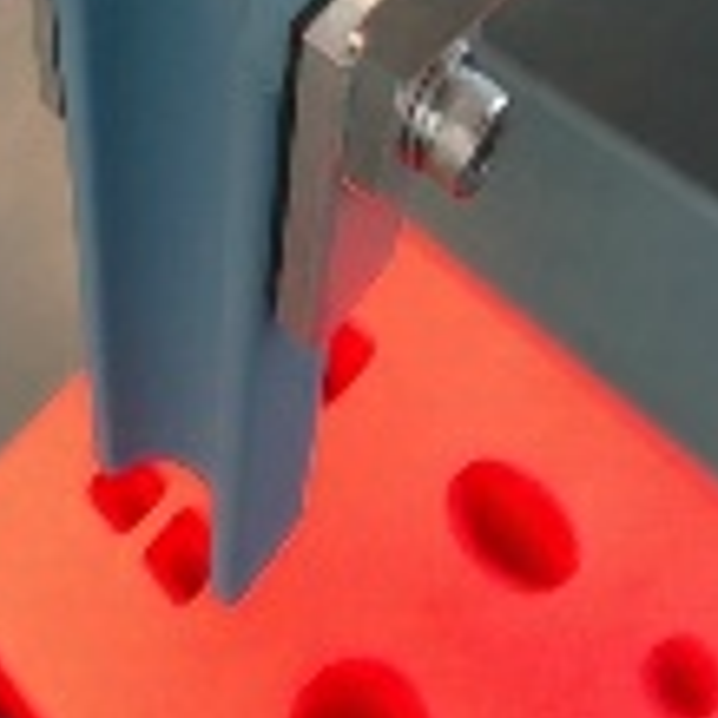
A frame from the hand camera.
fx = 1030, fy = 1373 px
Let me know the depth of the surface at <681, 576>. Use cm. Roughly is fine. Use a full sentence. The distance from the camera to the surface at <681, 576> is 30 cm.
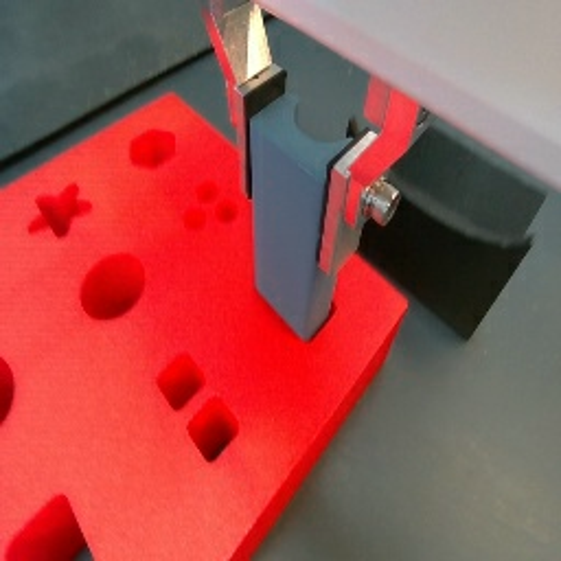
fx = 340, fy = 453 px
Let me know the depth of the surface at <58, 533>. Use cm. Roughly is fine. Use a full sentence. The distance from the camera to the surface at <58, 533> is 15 cm.
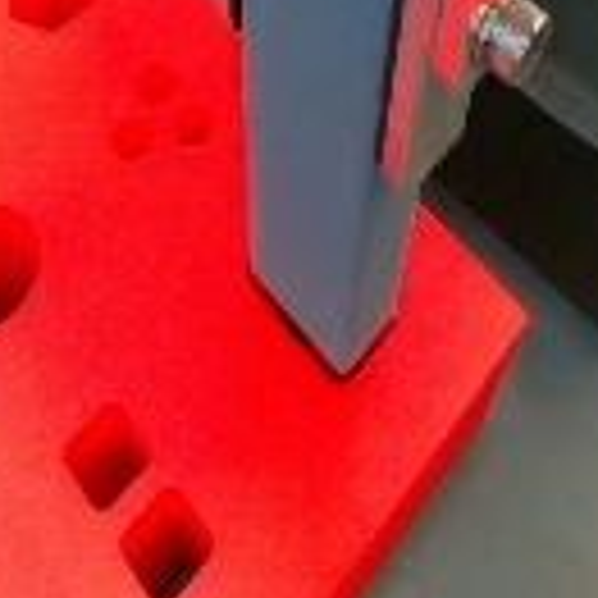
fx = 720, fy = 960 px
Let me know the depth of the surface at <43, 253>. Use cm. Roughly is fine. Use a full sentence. The distance from the camera to the surface at <43, 253> is 21 cm.
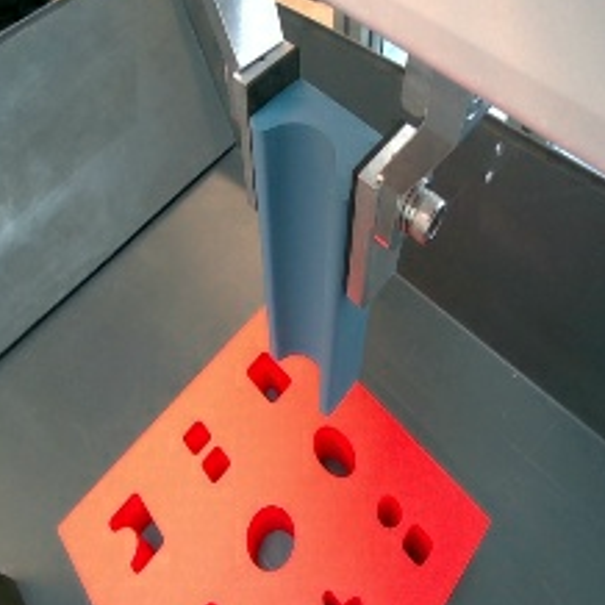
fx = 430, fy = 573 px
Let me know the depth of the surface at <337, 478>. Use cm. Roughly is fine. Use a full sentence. The distance from the camera to the surface at <337, 478> is 33 cm.
